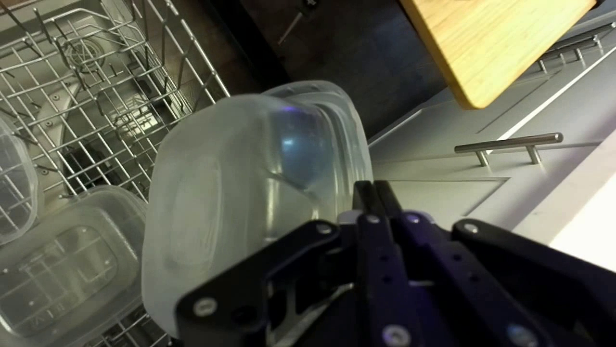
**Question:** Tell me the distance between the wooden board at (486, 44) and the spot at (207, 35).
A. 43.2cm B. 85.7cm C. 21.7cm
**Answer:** B

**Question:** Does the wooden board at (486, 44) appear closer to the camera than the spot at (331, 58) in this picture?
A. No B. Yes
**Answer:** B

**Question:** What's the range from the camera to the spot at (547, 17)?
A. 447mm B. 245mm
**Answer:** A

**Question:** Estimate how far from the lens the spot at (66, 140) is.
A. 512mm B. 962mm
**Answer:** A

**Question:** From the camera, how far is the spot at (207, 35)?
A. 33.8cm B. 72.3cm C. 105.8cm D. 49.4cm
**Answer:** C

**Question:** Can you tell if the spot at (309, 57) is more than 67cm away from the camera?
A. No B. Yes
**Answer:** B

